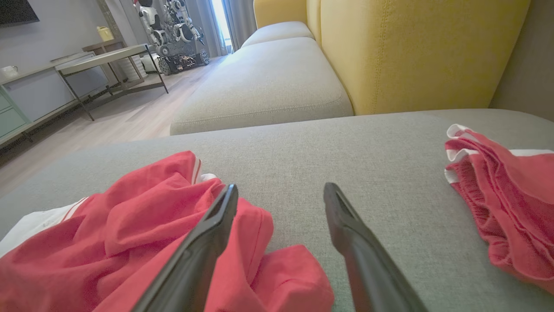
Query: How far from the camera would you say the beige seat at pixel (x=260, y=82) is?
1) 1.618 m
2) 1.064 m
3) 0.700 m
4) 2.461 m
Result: 3) 0.700 m
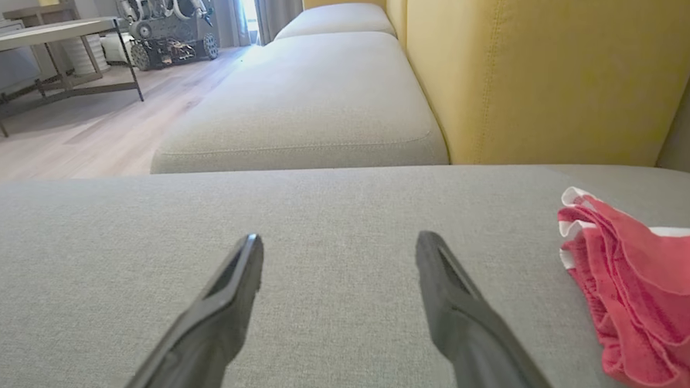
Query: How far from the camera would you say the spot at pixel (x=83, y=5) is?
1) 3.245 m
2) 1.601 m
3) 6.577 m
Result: 1) 3.245 m
